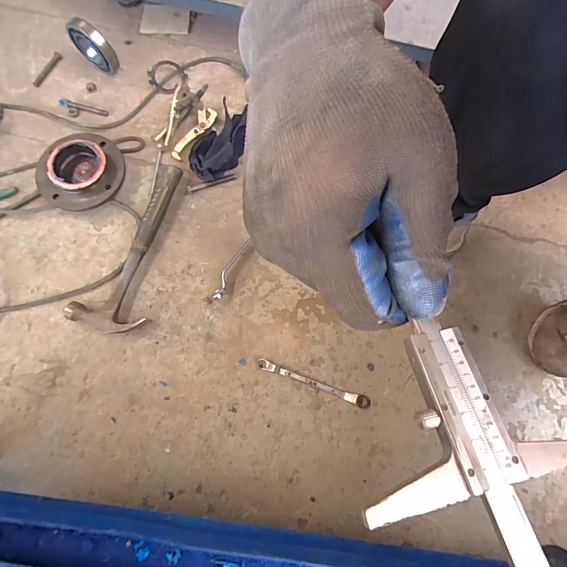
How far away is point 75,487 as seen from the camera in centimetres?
52.5

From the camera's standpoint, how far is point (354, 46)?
0.12m

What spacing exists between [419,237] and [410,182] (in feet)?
0.07

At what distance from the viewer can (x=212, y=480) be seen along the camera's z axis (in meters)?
0.53

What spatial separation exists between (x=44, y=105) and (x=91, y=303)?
43.2 cm

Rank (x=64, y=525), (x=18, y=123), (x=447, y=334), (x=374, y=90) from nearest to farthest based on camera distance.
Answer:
(x=374, y=90)
(x=447, y=334)
(x=64, y=525)
(x=18, y=123)

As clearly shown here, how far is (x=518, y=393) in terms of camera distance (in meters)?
0.57

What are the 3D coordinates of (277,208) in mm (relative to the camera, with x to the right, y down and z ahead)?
(-2, -30, 131)

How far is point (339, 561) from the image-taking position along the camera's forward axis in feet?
1.07

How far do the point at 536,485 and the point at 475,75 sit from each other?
24.92 inches

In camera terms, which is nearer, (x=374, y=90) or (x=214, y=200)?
(x=374, y=90)

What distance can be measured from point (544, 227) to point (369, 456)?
54.6 cm

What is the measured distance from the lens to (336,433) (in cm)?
54.5

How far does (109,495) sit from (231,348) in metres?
0.29

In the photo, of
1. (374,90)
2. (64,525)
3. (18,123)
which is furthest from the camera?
(18,123)

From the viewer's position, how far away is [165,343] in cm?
57.4

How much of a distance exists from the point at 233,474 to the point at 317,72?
567 millimetres

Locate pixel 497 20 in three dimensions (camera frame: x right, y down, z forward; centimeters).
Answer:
(12.7, -15.5, 19.4)

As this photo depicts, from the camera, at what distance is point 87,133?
62.9cm

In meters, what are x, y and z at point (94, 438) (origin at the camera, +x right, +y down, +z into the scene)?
(-0.310, 0.253, 0.539)

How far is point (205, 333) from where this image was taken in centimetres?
58.0

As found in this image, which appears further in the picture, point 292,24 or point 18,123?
point 18,123

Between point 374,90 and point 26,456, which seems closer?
point 374,90
